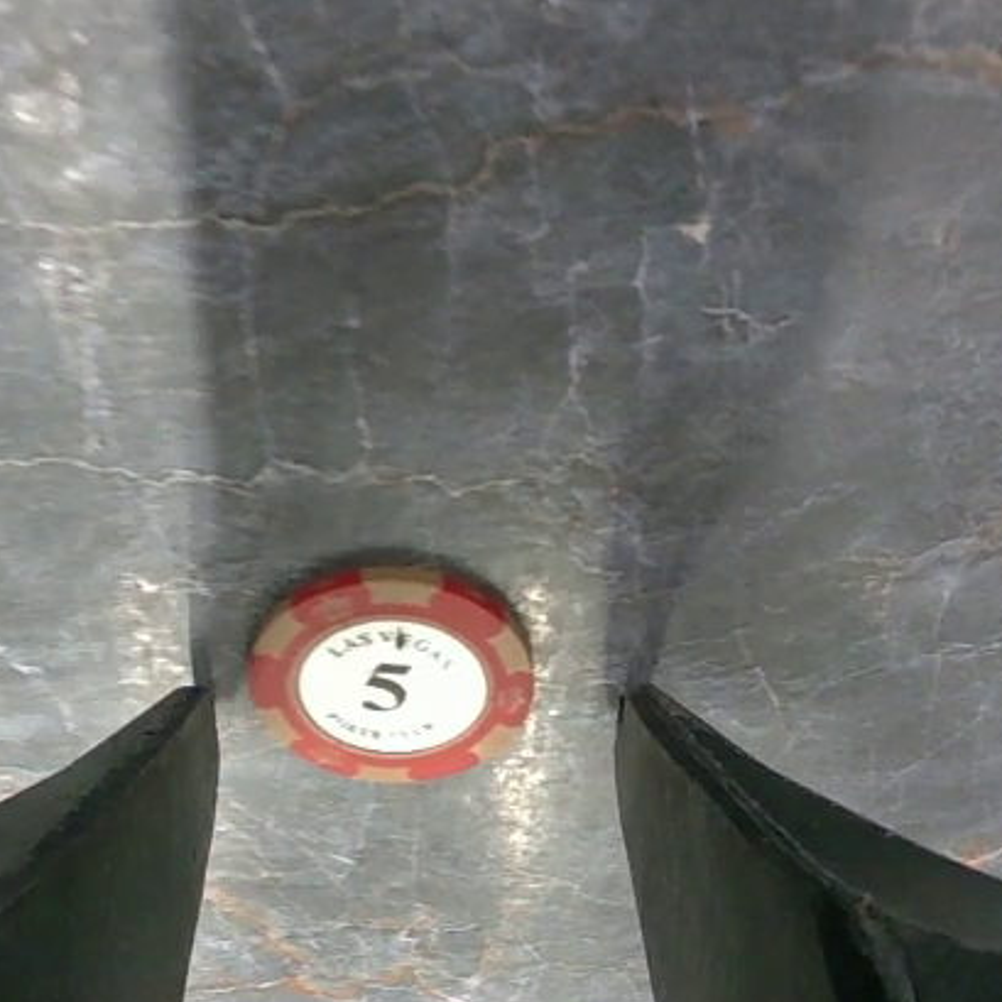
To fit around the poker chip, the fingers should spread 1.5 inches.
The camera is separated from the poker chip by 5.6 inches.
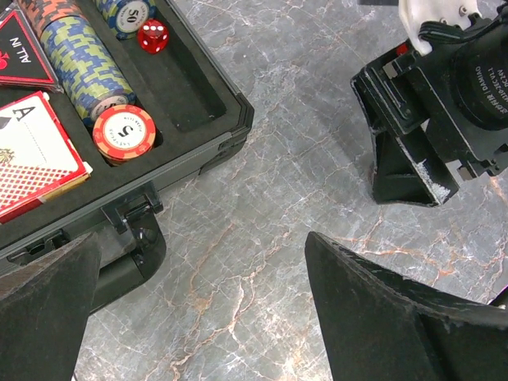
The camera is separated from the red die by 10.6 inches.
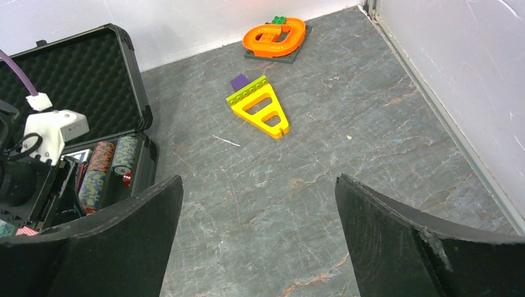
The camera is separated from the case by 21.1 inches.
